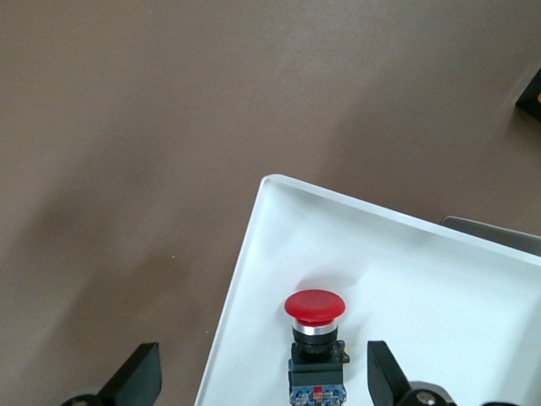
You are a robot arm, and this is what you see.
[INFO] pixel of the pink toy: pink toy not visible
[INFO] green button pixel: no green button in this image
